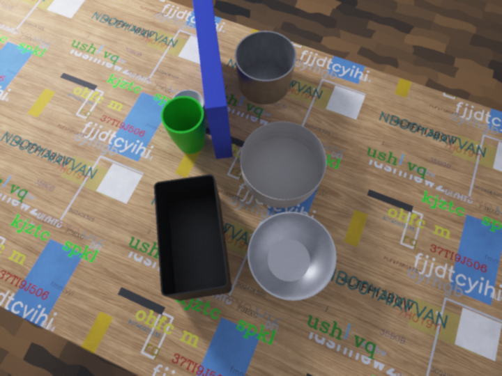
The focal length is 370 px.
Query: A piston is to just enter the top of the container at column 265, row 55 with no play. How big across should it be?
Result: 106 millimetres
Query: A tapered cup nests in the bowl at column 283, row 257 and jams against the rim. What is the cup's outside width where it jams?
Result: 130 millimetres
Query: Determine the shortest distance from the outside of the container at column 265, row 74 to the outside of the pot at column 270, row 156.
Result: 69 millimetres
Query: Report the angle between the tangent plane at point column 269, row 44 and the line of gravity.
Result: 3°
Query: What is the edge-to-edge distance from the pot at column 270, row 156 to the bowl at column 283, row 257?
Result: 19 millimetres
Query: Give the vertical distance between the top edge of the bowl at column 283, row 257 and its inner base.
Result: 51 millimetres
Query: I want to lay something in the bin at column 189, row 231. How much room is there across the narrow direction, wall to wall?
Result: 88 millimetres
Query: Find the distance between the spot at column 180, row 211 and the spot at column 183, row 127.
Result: 159 millimetres
